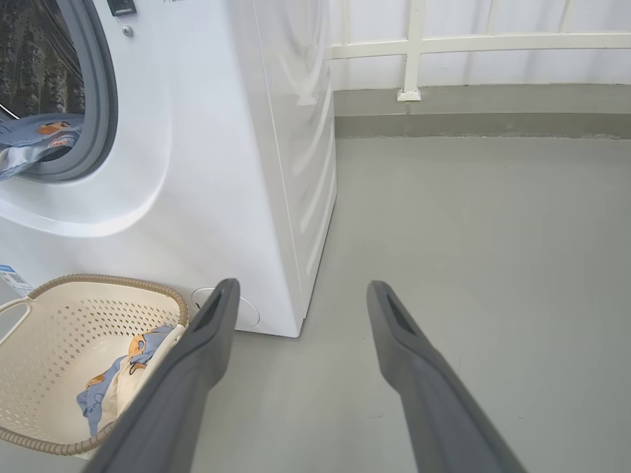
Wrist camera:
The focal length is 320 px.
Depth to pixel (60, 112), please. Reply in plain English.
The z-distance from the camera to pixel (60, 112) is 450 mm.
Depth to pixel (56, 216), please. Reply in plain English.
The z-distance from the camera to pixel (56, 216) is 409 mm.
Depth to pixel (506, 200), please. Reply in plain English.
The z-distance from the camera to pixel (506, 200) is 688 mm.
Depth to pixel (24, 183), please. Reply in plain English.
The z-distance from the camera to pixel (24, 183) is 380 mm.
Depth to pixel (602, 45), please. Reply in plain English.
The z-distance from the camera to pixel (602, 45) is 802 mm.
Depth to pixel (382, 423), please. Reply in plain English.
The z-distance from the camera to pixel (382, 423) is 397 mm.
